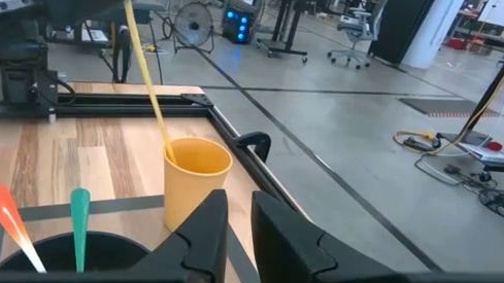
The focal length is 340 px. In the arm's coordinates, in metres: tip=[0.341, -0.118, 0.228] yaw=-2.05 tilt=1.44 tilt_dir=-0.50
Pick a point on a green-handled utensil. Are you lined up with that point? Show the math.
Green-handled utensil: pixel (79, 212)
Going straight down, the gripper lands: below the picture
Offset right in the picture ≈ -0.100 m
Offset up in the picture ≈ 0.147 m
Picture right, in the arm's axes = (cos(yaw), sin(yaw)) = (cos(-2.05), sin(-2.05)) = (-0.461, -0.887)
Picture up, in the arm's axes = (-sin(yaw), cos(yaw)) = (0.887, -0.461)
Move = offset right × picture right + offset up × picture up = -0.100 × (-0.461, -0.887) + 0.147 × (0.887, -0.461) = (0.176, 0.021) m
Target = tip + move = (0.341, -0.118) + (0.176, 0.021) = (0.517, -0.097) m
Length of the move = √(0.176² + 0.021²) = 0.177 m
Lined up (within 0.02 m)? 0.177 ≥ 0.02, so no
